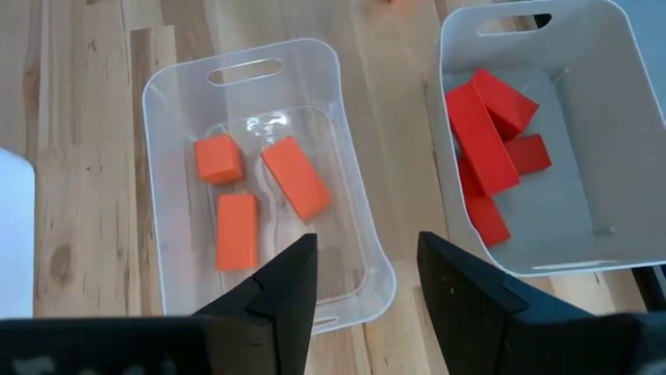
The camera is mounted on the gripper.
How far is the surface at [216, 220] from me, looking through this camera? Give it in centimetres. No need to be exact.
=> 30
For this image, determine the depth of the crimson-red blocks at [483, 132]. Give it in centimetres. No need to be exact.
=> 27
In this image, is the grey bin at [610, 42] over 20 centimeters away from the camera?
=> yes
